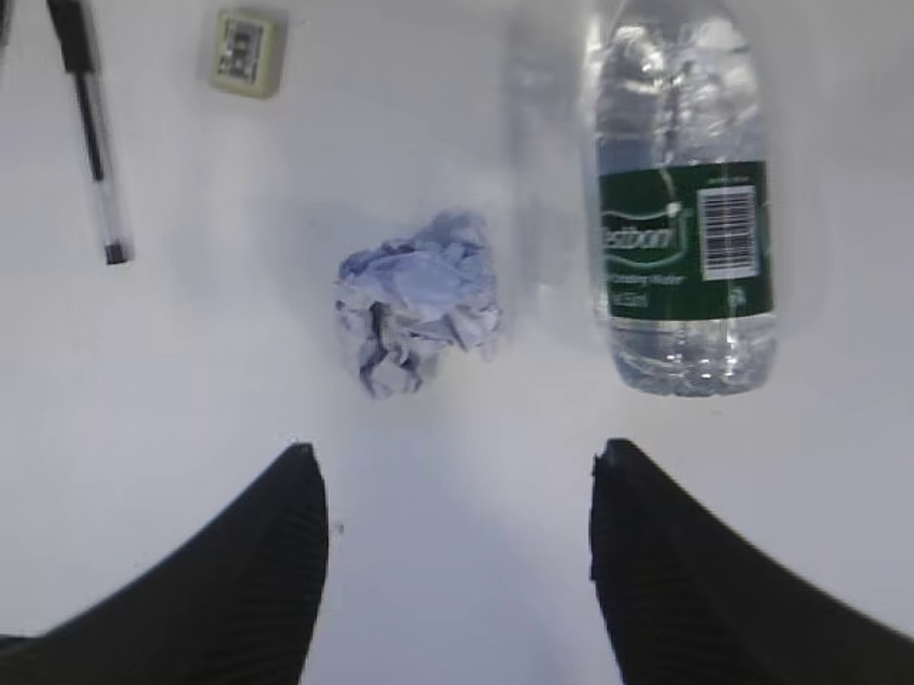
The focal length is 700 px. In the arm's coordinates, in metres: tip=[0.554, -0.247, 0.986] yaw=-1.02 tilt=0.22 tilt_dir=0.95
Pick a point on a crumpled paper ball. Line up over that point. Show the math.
Crumpled paper ball: pixel (417, 300)
Where the gripper would land: (479, 303)
Gap right in the image ≈ -0.021 m
Gap up in the image ≈ 0.005 m
Image right, in the arm's axes = (cos(yaw), sin(yaw)) = (cos(-1.02), sin(-1.02)) = (0.523, -0.852)
Image up, in the arm's axes = (-sin(yaw), cos(yaw)) = (0.852, 0.523)
Move = gap right × image right + gap up × image up = -0.021 × (0.523, -0.852) + 0.005 × (0.852, 0.523) = (-0.007, 0.021) m
New position = tip + move = (0.554, -0.247) + (-0.007, 0.021) = (0.547, -0.226) m
Length of the move = √((-0.007)² + 0.021²) = 0.022 m
Lined up before moving (within 0.02 m)? 0.022 ≥ 0.02, so no
